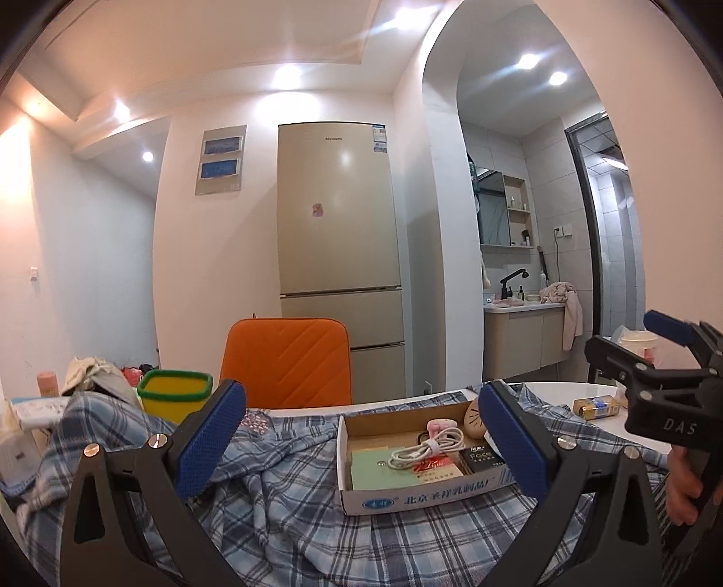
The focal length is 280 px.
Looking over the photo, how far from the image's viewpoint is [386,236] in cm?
119.3

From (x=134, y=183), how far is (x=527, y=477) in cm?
381.0

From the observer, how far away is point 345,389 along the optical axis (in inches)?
22.42

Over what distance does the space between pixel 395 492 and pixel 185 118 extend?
7.714ft

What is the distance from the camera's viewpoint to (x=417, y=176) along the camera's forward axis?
1.52m

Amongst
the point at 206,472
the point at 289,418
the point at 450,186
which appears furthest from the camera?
the point at 450,186

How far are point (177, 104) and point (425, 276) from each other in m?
2.23

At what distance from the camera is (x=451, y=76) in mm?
1191

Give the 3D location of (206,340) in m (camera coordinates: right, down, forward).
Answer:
(-0.946, 0.240, 1.521)

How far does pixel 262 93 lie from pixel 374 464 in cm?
222.6

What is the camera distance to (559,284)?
1.56m

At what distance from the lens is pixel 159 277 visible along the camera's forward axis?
1.44 m

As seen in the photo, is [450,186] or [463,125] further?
[463,125]

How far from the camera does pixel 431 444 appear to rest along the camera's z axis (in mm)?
298

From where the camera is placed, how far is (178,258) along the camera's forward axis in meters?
1.47

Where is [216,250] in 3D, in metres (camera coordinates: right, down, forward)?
(-0.877, -0.311, 1.517)

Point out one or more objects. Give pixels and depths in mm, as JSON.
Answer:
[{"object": "plaid shirt", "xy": [289, 510], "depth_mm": 230}, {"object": "yellow bin", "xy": [174, 397], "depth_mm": 348}]

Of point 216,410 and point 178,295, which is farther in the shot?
point 178,295
